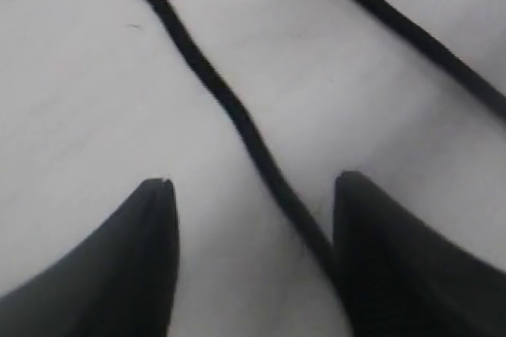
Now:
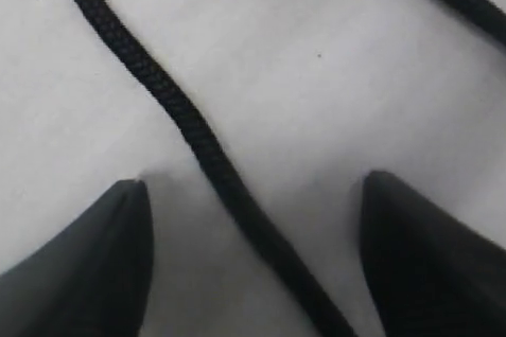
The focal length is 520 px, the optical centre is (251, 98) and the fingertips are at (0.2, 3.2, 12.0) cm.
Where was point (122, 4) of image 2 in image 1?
[199, 36]
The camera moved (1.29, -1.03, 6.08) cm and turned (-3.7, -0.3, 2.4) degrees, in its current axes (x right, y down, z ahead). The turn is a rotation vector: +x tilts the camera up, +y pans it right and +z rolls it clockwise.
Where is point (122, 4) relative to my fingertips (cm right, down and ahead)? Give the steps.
Match in image 1: (199, 36)
Lens distortion: small
With the camera's turn undone = (199, 36) rotated by (3.7, 0.3, -2.4) degrees = (198, 4)
Disparity in x = 198 - 122 = 76 px
Pixels from centre = 198 - 251 = -53 px
Depth = (focal length * move right - pixels from centre * move ahead) / disparity = (520 * 1.29 - (-53) * 6.08) / 76 = (670.8 - (-322.24)) / 76 = 993.04 / 76 = 13.1 cm
Right of the camera = (x - centre x) * depth / focal length = (122 - 251) * 13.1 / 520 = -3.2 cm
Down from the camera = (y - centre y) * depth / focal length = (4 - 98) * 13.1 / 520 = -2.4 cm
Offset = (right, down, depth) - fingertips = (-3.2, -2.4, 13.1) - (0.2, 3.2, 12.0) = (-3.4, -5.6, 1.1) cm
Is that point where the fingertips would close? no
